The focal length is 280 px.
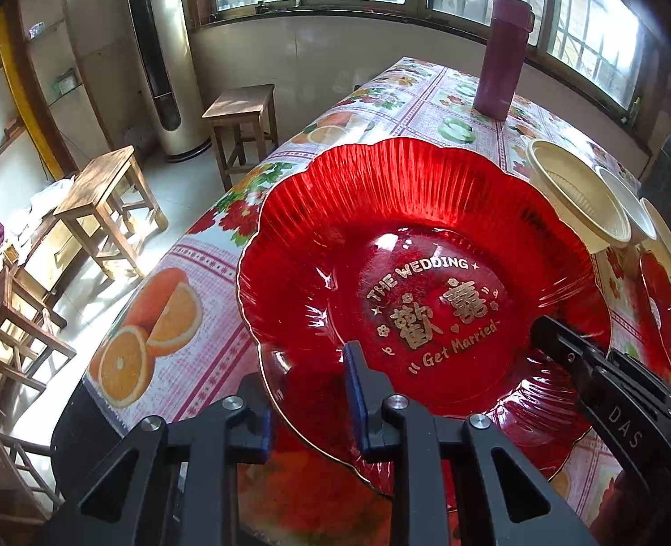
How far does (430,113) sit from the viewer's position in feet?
1.013

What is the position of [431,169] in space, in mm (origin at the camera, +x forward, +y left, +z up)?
(157, -61, 65)

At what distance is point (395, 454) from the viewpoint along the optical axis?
0.062 metres

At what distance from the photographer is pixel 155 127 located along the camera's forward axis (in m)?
1.313

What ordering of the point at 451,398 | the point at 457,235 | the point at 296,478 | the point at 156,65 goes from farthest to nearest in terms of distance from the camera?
1. the point at 156,65
2. the point at 457,235
3. the point at 451,398
4. the point at 296,478

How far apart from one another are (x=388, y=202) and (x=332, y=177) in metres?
0.039

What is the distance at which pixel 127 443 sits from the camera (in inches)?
1.84

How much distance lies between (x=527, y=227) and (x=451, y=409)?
11.9 centimetres

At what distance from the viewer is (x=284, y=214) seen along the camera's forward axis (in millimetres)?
129

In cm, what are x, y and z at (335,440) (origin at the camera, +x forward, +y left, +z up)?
(8.6, -0.1, -6.0)

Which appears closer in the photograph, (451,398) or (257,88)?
(451,398)

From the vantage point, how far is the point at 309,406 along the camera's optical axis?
9.3 centimetres

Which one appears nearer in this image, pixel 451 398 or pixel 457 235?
pixel 451 398

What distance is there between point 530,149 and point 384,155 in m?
0.159

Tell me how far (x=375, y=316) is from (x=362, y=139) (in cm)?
18.4

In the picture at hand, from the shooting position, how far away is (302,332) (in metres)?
0.123

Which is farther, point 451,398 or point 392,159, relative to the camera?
point 392,159

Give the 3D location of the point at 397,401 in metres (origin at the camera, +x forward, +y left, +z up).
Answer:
(0.074, -0.019, -0.038)

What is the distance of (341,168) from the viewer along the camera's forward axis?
0.482ft

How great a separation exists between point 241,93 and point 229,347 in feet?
4.345

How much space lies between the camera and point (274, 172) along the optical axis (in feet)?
0.651

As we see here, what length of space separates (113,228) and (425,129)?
1.027 metres

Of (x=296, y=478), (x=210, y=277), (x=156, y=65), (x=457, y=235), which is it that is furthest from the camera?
(x=156, y=65)
